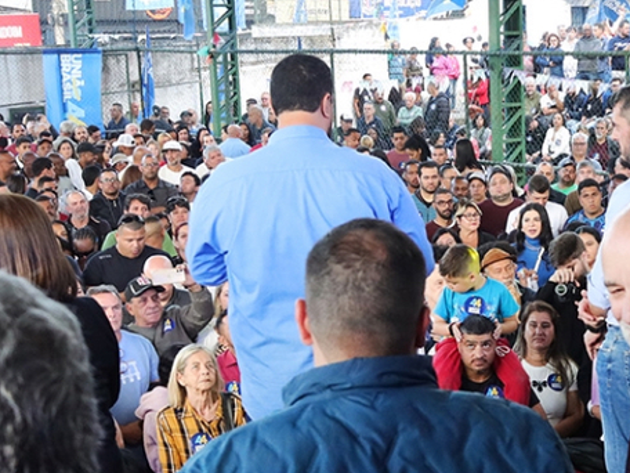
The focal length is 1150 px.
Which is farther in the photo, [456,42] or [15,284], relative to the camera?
[456,42]

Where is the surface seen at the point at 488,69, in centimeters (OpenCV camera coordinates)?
(181, -173, 1193)

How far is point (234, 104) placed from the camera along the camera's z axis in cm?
1664

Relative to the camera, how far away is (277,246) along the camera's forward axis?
3.52 metres

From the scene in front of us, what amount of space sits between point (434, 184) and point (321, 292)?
321 inches

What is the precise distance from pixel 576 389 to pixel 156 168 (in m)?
6.79

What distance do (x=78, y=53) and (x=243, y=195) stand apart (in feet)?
49.2

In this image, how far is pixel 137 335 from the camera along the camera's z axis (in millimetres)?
6259

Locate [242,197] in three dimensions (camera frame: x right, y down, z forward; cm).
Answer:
(-22, -12, 355)

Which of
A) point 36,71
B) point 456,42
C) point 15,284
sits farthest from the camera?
point 456,42

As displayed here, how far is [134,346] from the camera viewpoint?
6092 millimetres

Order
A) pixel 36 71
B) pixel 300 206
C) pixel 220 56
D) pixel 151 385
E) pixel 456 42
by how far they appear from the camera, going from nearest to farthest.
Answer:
pixel 300 206 < pixel 151 385 < pixel 220 56 < pixel 36 71 < pixel 456 42

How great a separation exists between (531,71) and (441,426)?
65.6 ft

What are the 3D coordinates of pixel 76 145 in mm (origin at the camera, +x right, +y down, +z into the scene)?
(-2779, -1053, 13636)

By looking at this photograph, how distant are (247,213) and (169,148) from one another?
9.00 meters

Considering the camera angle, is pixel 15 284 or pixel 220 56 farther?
pixel 220 56

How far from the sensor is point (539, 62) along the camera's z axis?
2297 cm

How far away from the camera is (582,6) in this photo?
118 feet

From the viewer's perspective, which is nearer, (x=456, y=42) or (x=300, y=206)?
(x=300, y=206)

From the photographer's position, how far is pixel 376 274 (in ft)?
6.59

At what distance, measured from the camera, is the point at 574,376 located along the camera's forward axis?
6.15m

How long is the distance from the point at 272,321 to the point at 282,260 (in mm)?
191

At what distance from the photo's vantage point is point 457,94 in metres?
22.0
